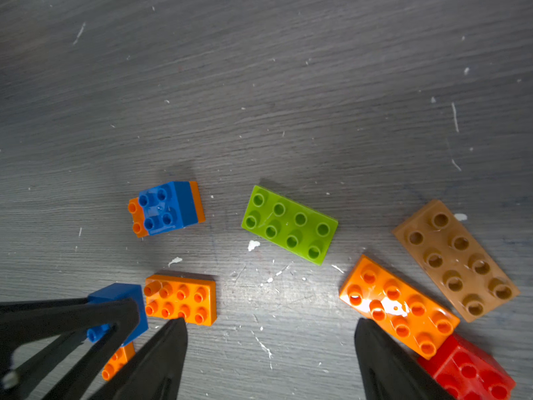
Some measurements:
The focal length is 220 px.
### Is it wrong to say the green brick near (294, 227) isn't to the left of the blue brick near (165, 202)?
No

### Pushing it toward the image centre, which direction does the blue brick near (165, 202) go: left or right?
Right

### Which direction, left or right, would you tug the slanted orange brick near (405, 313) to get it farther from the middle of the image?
Right

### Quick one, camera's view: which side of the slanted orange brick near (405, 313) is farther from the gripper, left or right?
Right

